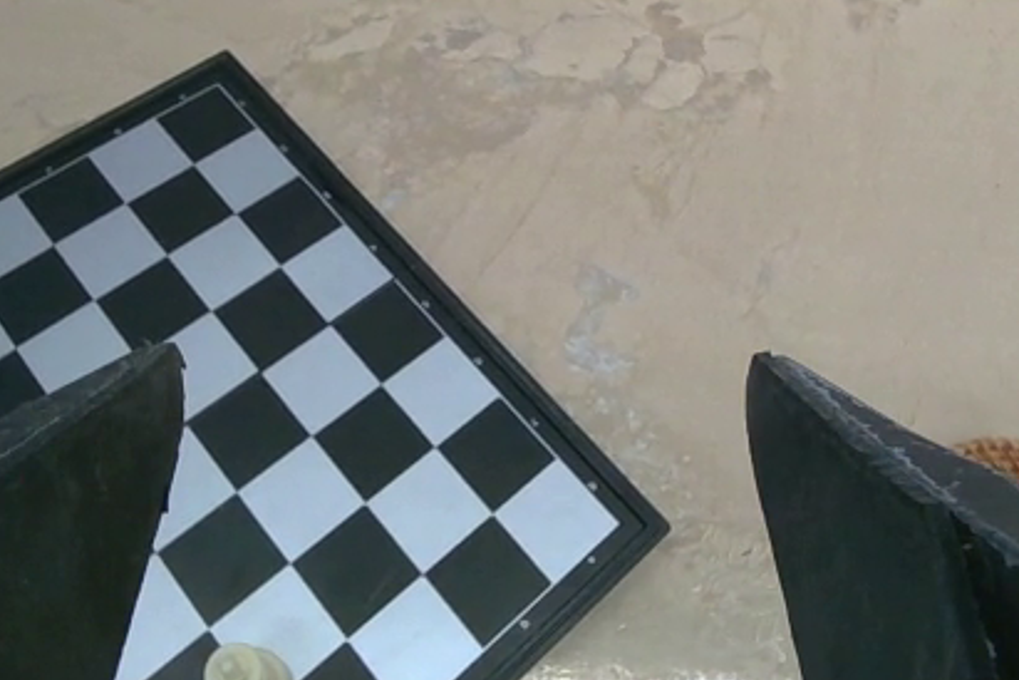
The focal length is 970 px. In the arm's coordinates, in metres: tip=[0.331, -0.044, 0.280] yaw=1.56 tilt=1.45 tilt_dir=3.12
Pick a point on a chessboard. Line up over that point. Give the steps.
Chessboard: pixel (392, 517)
Where the gripper would land: (432, 664)
Error right in the picture: about -0.018 m
Error up in the picture: about 0.052 m
Picture right, in the arm's axes = (cos(yaw), sin(yaw)) = (cos(1.56), sin(1.56)) = (0.011, 1.000)
Picture up, in the arm's axes = (-sin(yaw), cos(yaw)) = (-1.000, 0.011)
Move = error right * picture right + error up * picture up = -0.018 * (0.011, 1.000) + 0.052 * (-1.000, 0.011) = (-0.052, -0.017) m
New position = tip + move = (0.331, -0.044) + (-0.052, -0.017) = (0.279, -0.061) m
Length of the move = sqrt((-0.052)^2 + (-0.017)^2) = 0.055 m
Already lined up (within 0.02 m)? 0.055 >= 0.02, so no
